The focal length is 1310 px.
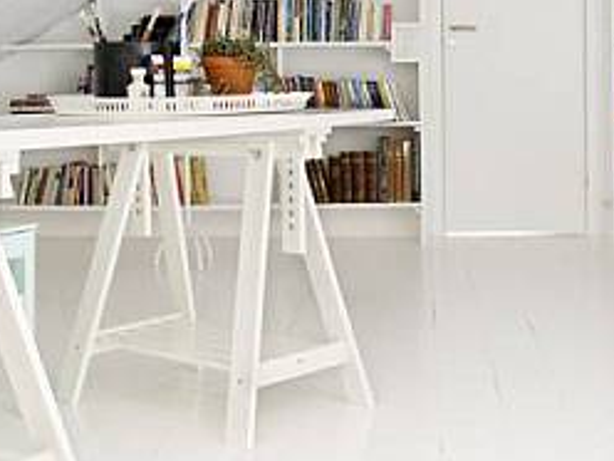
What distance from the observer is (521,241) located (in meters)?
6.22

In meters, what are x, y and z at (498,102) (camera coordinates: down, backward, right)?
(-0.63, -6.41, 0.95)

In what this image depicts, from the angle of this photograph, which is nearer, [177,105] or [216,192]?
[177,105]

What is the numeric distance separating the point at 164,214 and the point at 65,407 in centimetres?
58

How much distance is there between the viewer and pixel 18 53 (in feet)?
21.7

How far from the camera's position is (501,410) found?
3.18 metres

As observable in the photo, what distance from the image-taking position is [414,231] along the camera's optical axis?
650 cm

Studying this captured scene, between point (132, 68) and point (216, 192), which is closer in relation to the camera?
point (132, 68)

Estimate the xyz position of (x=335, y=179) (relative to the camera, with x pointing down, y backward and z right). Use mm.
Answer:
(-245, -6325, 138)

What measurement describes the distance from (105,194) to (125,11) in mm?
918

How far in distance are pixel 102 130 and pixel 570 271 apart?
3.26 meters

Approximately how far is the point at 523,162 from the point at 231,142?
3.54 m

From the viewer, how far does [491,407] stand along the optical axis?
3207mm

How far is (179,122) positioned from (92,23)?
91 cm

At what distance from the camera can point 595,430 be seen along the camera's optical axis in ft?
9.76

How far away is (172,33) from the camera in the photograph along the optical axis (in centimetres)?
344

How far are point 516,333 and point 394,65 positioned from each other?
8.82 ft

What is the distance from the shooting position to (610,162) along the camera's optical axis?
629cm

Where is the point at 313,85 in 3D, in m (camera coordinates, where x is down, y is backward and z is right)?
(-0.71, -6.42, 0.03)

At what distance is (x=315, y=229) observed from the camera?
3168mm
